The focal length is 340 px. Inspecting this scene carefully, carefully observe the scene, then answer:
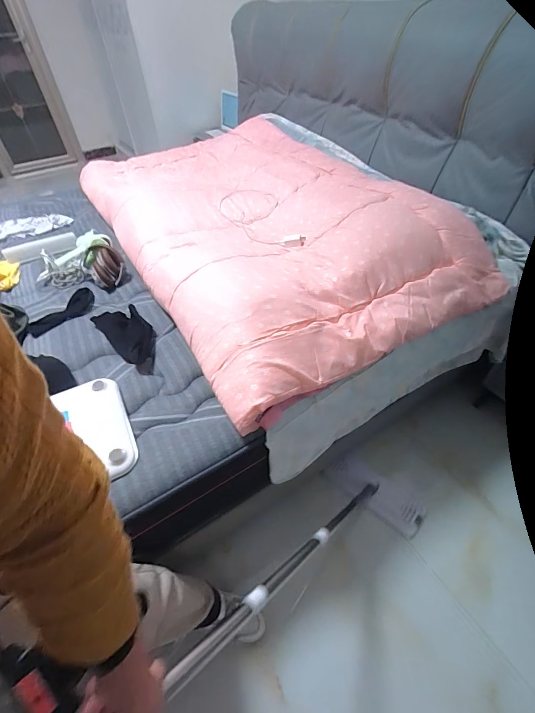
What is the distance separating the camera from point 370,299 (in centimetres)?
80.8

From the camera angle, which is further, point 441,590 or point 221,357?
point 441,590

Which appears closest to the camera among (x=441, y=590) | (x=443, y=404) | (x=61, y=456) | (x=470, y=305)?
(x=61, y=456)

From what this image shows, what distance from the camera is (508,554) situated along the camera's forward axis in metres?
0.98

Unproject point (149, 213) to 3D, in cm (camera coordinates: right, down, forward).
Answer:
(-41.3, -49.9, 119.7)

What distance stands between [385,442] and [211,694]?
0.88m

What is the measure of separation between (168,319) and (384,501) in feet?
2.76

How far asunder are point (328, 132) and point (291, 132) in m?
0.17

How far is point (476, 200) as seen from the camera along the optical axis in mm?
1023

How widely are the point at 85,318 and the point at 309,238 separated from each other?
2.217ft

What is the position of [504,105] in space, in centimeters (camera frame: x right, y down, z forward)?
(58.1, -61.6, 84.1)

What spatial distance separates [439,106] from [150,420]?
1.20 m

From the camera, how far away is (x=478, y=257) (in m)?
0.91

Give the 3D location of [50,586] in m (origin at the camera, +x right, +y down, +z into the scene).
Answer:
(-0.152, 0.161, 0.239)

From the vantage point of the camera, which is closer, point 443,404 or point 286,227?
point 286,227

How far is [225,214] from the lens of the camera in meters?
1.18

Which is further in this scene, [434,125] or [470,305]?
[434,125]

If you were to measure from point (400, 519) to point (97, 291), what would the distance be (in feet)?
3.79

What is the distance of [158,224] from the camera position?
45.09 inches

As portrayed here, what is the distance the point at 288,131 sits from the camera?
1.46m

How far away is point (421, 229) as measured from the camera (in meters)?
0.90

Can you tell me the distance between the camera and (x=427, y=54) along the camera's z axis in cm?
96.7

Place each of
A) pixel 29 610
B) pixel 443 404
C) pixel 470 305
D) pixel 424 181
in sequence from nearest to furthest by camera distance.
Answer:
pixel 29 610 → pixel 470 305 → pixel 424 181 → pixel 443 404
